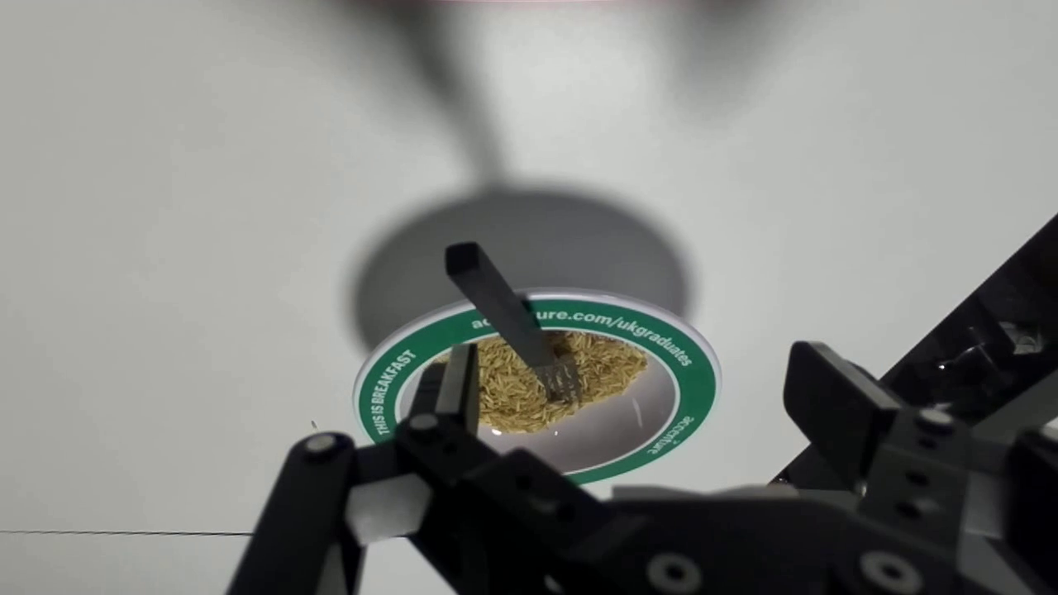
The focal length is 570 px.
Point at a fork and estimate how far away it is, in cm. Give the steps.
Location: (517, 327)
Edge pixels: (499, 334), (531, 309)
Size in pixels = √((531 − 499)² + (334 − 309)²) = 41 px
True size ≈ 1.3 cm
Depth = focal length × true size / size in pixels = 570 × 1.3 / 41 = 18.1 cm
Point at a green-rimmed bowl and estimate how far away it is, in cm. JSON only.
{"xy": [698, 376], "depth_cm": 24.4}
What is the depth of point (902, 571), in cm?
6.9
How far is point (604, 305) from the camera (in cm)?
20.7
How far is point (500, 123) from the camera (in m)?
0.20
